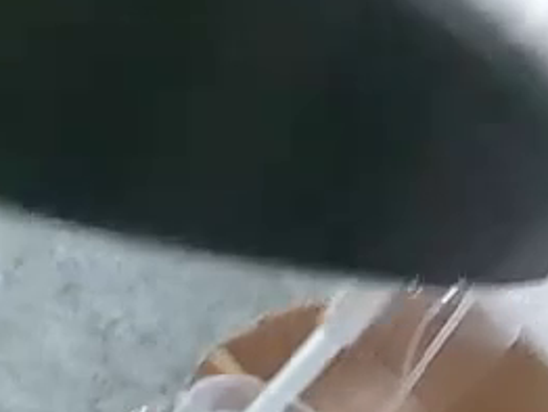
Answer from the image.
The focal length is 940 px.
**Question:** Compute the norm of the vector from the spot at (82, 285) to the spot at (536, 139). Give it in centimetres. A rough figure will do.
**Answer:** 29 cm

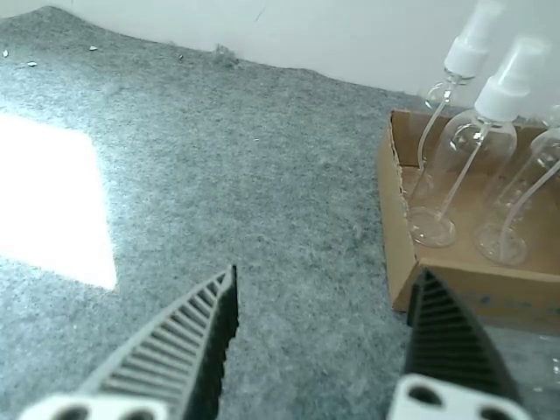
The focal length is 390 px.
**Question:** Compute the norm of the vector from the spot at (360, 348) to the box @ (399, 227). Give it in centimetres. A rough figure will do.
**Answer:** 8 cm

